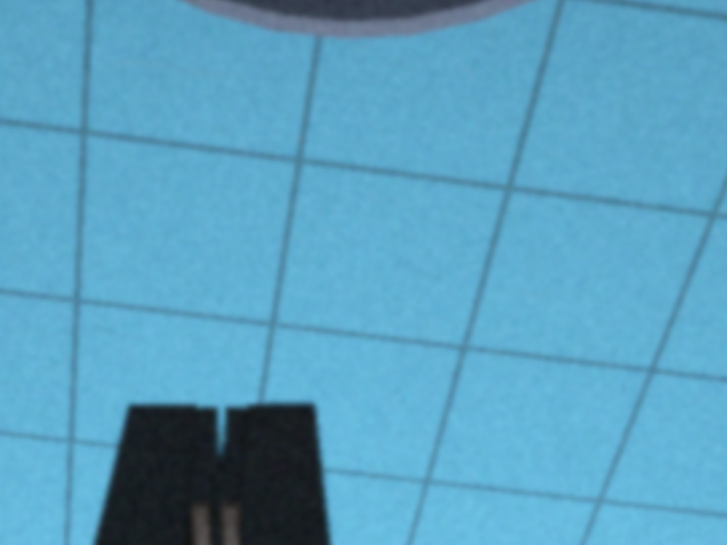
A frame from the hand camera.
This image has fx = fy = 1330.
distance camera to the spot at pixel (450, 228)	0.287 meters.
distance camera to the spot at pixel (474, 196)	0.282 meters.
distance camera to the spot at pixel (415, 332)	0.305 meters.
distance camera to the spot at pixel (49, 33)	0.258 meters.
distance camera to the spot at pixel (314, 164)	0.277 meters.
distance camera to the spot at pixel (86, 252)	0.290 meters.
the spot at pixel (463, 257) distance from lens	0.292 meters.
